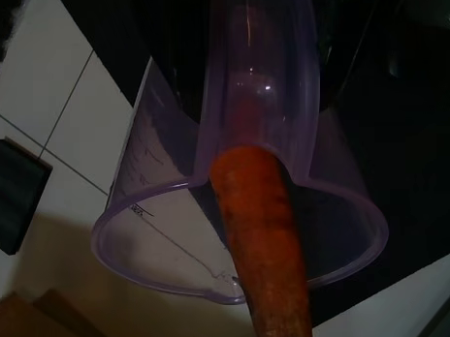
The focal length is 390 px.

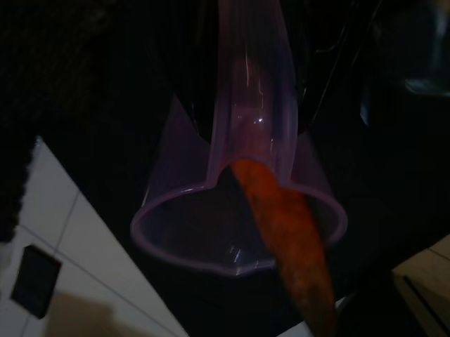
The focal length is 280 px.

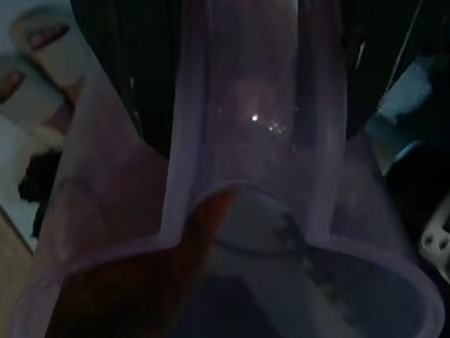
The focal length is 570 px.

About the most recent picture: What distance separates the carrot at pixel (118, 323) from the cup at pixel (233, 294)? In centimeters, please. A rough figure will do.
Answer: About 7 cm.
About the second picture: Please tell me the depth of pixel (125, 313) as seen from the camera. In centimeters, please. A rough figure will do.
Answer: Its depth is about 89 cm.
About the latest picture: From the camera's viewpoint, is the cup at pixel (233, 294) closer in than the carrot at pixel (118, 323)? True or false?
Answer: false
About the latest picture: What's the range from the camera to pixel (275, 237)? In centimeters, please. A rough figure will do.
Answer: 15 cm or so.
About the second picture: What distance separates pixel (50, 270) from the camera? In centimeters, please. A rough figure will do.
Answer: Approximately 92 cm.
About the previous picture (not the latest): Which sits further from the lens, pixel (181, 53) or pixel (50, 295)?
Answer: Pixel (50, 295), it's more distant.
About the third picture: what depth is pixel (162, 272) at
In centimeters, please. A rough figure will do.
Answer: It's 9 cm away.
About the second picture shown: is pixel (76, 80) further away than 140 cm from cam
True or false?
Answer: false
